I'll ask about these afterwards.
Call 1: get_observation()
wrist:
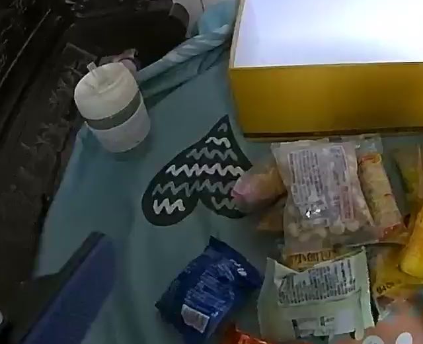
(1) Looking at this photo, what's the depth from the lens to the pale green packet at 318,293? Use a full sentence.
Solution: In camera coordinates, the pale green packet at 318,293 has a depth of 33.0 centimetres.
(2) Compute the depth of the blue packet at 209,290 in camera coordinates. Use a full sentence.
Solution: The range from the camera to the blue packet at 209,290 is 36.8 centimetres.
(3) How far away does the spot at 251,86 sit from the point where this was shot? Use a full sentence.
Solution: The camera sees the spot at 251,86 at a depth of 44.1 centimetres.
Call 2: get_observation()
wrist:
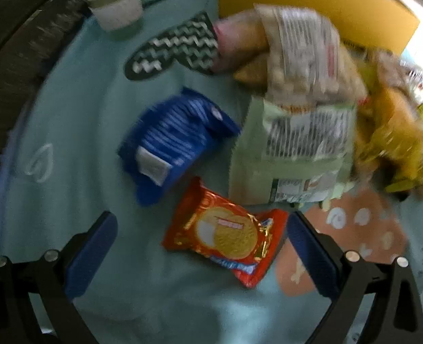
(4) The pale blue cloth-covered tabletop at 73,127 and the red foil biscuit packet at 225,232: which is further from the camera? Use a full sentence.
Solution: Looking at the pale blue cloth-covered tabletop at 73,127 and the red foil biscuit packet at 225,232, the one further back is the pale blue cloth-covered tabletop.
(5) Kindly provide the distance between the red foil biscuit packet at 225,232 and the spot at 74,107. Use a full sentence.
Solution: distance from the red foil biscuit packet at 225,232 to the spot at 74,107 is roughly 22.8 centimetres
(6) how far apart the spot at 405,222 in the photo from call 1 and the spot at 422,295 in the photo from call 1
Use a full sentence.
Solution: As the crow flies, the spot at 405,222 in the photo from call 1 to the spot at 422,295 in the photo from call 1 is 7.8 centimetres.
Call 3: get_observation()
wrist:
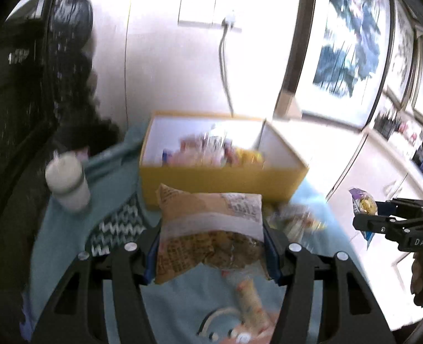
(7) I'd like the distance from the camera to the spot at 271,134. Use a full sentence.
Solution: Seen from the camera, the spot at 271,134 lies at a depth of 44.9 centimetres.
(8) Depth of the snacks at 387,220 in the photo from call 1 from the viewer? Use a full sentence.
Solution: Measured from the camera, the snacks at 387,220 in the photo from call 1 is 36.3 centimetres away.
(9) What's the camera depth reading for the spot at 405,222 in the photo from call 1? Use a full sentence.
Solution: Looking through the camera, the spot at 405,222 in the photo from call 1 is about 37.5 centimetres away.
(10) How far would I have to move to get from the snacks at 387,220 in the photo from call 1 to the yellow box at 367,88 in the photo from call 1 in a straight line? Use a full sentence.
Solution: In the real scene, the snacks at 387,220 in the photo from call 1 and the yellow box at 367,88 in the photo from call 1 are separated by 14.8 centimetres, point to point.
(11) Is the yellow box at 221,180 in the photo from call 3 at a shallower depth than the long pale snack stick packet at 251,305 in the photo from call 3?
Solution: no
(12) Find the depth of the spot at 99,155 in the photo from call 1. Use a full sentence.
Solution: Seen from the camera, the spot at 99,155 in the photo from call 1 lies at a depth of 55.3 centimetres.
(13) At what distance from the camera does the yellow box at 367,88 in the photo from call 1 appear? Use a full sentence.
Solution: Looking through the camera, the yellow box at 367,88 in the photo from call 1 is about 41.5 centimetres away.
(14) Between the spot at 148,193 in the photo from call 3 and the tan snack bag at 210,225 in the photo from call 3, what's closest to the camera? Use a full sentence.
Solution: Of the spot at 148,193 in the photo from call 3 and the tan snack bag at 210,225 in the photo from call 3, the camera is closer to the tan snack bag at 210,225 in the photo from call 3.
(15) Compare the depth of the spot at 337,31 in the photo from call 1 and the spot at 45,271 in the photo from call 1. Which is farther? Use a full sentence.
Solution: As for the spot at 337,31 in the photo from call 1 and the spot at 45,271 in the photo from call 1, the farther away is the spot at 337,31 in the photo from call 1.
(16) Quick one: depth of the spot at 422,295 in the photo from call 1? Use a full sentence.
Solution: The depth at the spot at 422,295 in the photo from call 1 is 34.5 centimetres.
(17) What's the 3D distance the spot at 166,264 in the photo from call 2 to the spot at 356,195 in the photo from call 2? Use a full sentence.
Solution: A straight line from the spot at 166,264 in the photo from call 2 to the spot at 356,195 in the photo from call 2 would be 18.3 centimetres long.
